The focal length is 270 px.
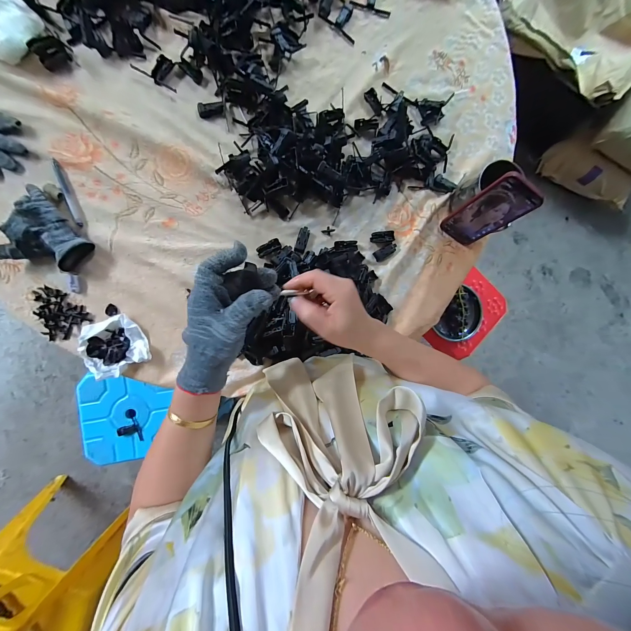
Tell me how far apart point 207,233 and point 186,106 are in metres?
0.238

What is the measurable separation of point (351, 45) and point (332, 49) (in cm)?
4.1

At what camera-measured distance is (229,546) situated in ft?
0.622

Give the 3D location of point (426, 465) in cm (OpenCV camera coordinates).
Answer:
(8.7, 11.7, 21.3)

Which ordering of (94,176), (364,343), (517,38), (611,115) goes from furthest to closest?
(611,115), (517,38), (94,176), (364,343)

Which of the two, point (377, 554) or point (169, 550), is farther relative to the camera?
point (169, 550)

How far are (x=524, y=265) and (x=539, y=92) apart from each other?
32.66 inches

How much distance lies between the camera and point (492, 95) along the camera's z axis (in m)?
0.590

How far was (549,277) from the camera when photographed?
5.007 ft

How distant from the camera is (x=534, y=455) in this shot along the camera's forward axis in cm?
20.9

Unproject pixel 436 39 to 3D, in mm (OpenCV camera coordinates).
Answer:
(255, -584, 574)

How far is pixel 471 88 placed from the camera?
1.928ft

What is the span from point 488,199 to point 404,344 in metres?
0.323

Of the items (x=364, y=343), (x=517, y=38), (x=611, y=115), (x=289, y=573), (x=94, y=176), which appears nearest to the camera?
(x=289, y=573)

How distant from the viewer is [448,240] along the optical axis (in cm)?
57.5

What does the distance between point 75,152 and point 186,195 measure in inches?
7.88

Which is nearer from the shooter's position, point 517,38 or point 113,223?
point 113,223

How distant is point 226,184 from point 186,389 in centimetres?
39.3

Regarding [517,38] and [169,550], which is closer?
[169,550]

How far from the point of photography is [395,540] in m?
0.173

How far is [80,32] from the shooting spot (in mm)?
478

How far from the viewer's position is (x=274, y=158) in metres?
0.473

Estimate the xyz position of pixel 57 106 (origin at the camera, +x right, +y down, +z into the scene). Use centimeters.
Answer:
(-45.5, -36.7, 47.8)
